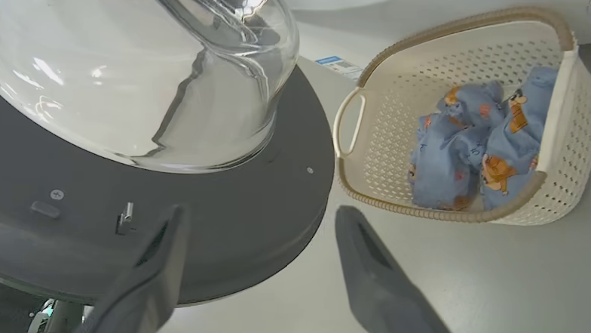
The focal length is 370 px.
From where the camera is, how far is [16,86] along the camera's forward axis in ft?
0.667

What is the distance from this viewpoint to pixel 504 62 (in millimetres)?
493

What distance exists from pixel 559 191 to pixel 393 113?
0.259 meters

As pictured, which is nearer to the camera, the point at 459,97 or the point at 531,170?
the point at 531,170

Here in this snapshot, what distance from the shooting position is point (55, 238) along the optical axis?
0.589ft

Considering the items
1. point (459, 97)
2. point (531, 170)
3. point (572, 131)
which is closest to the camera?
point (572, 131)

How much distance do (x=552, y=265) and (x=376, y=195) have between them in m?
0.205

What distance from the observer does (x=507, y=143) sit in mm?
418

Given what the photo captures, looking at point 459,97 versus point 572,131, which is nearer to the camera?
point 572,131

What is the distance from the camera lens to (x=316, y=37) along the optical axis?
2.056 feet

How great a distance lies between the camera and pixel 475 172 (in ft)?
1.580

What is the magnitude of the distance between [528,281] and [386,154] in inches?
9.14

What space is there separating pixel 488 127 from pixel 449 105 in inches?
2.30

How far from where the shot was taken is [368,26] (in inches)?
21.88

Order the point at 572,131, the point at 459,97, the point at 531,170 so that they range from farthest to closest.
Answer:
the point at 459,97 > the point at 531,170 > the point at 572,131

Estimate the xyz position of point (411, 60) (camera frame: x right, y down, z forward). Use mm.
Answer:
(166, -154, 559)

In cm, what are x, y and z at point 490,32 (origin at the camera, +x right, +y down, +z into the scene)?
(22.8, -15.7, 46.0)

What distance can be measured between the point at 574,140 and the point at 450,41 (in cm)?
21.7

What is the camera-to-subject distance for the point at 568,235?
433 mm

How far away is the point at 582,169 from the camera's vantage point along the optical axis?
36.9 centimetres

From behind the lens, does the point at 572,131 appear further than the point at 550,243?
No

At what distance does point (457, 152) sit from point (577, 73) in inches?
6.22

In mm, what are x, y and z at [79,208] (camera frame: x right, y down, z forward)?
(-118, 23, 193)
